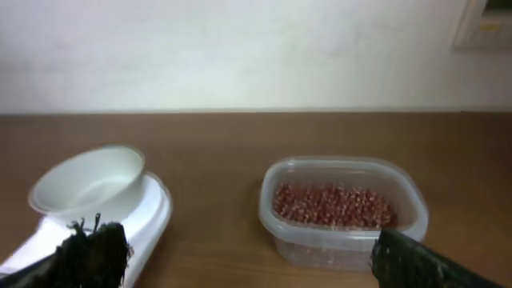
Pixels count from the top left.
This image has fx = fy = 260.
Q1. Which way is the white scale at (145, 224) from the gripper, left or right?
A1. left

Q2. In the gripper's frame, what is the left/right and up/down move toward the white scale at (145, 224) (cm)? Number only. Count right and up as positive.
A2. (-12.9, -14.3)

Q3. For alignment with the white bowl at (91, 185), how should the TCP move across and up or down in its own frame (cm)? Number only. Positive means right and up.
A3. (-22.5, -12.9)

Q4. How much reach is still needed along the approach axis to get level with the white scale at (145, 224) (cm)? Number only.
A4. 16.5

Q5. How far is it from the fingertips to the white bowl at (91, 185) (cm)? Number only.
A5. 34.4

